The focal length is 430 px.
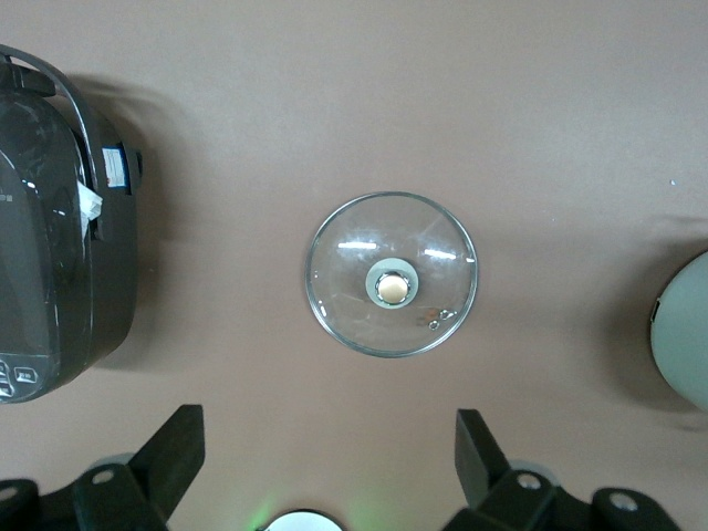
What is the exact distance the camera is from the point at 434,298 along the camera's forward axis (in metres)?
0.611

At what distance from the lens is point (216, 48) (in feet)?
1.811

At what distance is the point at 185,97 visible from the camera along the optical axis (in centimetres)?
56.7

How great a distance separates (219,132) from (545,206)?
452mm

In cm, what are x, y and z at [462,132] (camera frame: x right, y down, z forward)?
(13.9, -18.2, 56.3)

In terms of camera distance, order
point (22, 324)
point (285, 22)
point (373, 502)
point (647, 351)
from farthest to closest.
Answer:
point (373, 502), point (647, 351), point (285, 22), point (22, 324)

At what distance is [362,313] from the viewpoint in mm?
620

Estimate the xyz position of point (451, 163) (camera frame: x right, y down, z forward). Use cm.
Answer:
(12.6, -14.3, 57.2)

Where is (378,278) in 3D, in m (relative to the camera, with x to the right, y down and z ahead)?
(0.028, 0.010, 0.559)

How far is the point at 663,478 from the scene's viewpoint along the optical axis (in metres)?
0.656

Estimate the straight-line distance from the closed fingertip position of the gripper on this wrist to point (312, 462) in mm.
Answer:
571

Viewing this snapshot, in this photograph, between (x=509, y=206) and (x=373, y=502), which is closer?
(x=509, y=206)

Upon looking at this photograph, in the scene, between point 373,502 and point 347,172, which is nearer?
point 347,172

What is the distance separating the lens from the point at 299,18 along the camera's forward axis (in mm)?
541

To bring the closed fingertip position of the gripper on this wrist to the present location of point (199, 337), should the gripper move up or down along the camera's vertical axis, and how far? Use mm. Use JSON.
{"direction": "down", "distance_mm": 39}

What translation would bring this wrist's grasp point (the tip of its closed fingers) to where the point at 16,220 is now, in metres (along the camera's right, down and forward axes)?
(-0.337, -0.113, 0.268)

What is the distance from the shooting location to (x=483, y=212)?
0.584 metres

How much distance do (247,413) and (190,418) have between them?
56.4 cm

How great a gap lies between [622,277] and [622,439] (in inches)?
10.07

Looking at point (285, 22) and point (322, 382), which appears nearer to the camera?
point (285, 22)

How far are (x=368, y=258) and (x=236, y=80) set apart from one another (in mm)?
295

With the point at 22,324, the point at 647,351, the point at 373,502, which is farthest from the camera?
the point at 373,502

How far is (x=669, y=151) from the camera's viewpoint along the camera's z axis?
557mm

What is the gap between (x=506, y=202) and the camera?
580 mm

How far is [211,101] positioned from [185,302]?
0.937 ft

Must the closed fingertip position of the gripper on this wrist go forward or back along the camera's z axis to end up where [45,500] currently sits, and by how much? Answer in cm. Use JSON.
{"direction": "back", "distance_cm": 6.1}

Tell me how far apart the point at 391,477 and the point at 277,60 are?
2.077 feet
